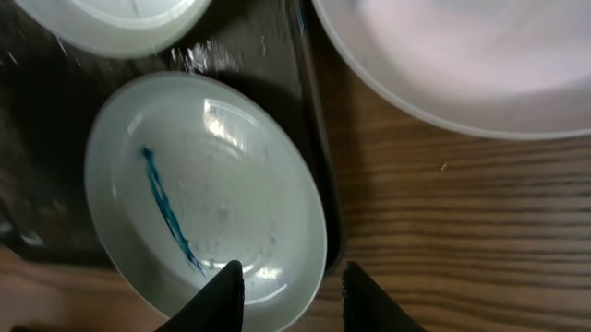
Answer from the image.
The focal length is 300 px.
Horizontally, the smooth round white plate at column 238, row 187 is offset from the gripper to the left.
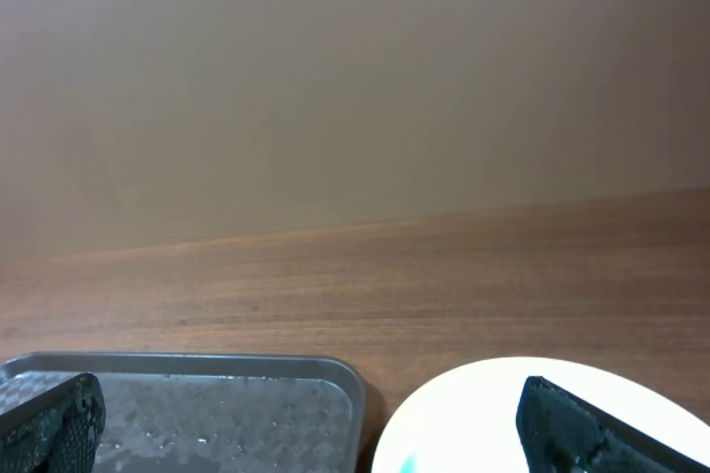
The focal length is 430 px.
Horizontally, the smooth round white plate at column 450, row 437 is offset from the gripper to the right.
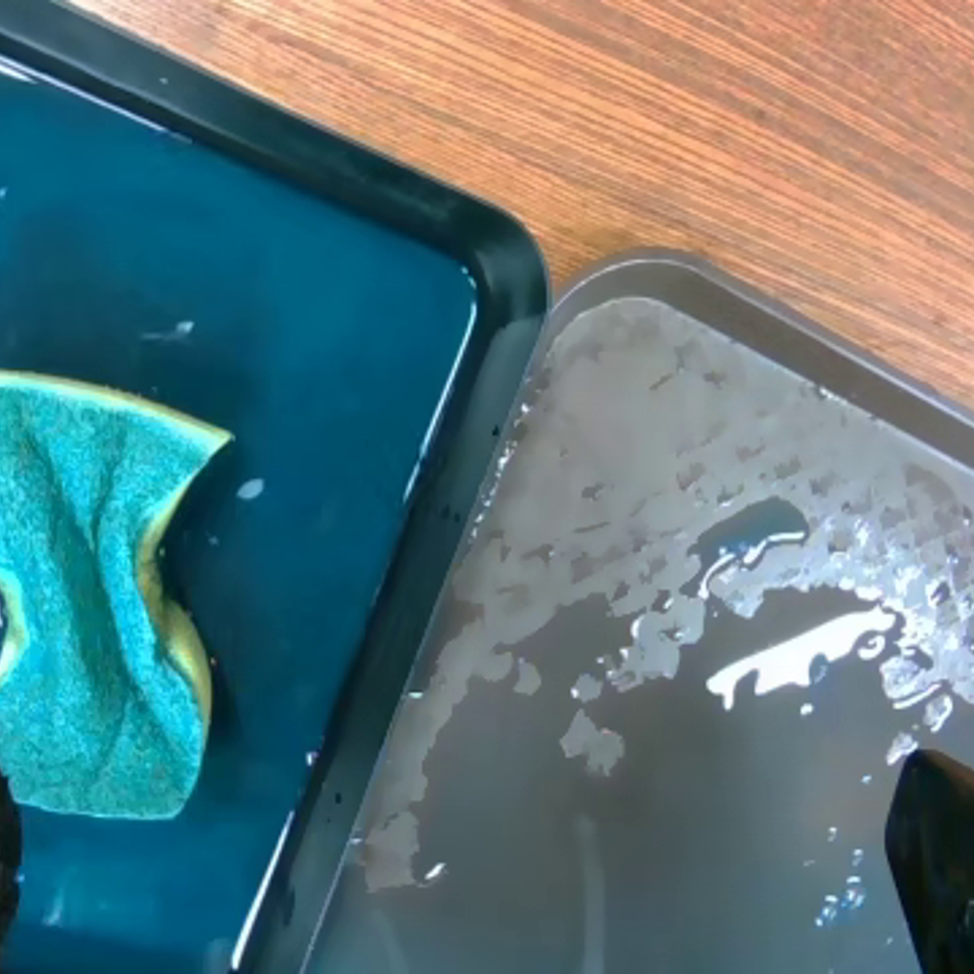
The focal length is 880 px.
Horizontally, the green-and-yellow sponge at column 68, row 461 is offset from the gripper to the left.
